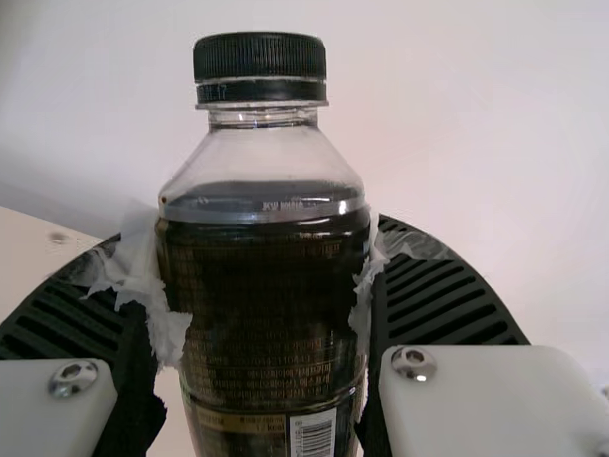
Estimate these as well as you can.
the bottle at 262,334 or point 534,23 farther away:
point 534,23
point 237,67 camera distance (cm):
9
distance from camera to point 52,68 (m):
0.39
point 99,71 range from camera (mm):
396
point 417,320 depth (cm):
8
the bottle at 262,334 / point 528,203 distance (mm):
584
